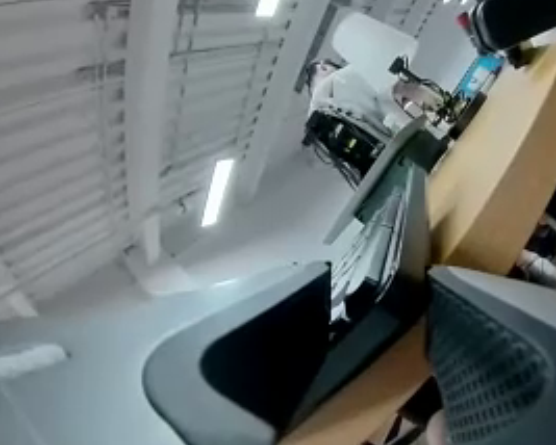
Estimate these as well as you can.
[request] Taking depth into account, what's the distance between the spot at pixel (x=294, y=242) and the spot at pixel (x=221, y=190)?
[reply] 1.72 m
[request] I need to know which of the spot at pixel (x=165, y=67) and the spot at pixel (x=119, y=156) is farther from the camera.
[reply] the spot at pixel (x=119, y=156)
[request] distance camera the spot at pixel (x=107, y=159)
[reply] 2.86 m
